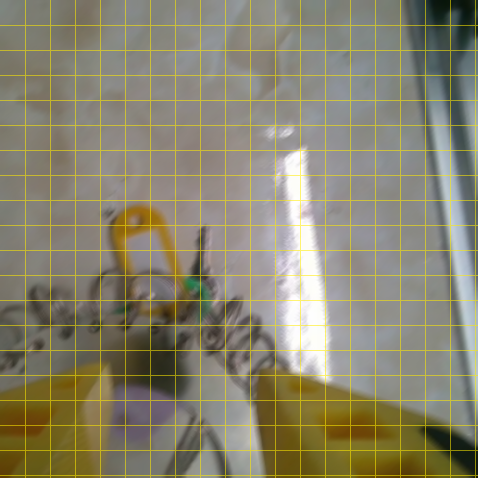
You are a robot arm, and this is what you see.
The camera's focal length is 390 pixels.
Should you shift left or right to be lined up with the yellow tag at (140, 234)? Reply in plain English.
That's left.

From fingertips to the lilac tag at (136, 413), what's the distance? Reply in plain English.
About 7.2 centimeters straight-line.

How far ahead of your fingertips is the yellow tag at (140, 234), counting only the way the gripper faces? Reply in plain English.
7.8 centimeters more.

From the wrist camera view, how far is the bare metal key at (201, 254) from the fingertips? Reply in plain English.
7.6 centimeters in a straight line.

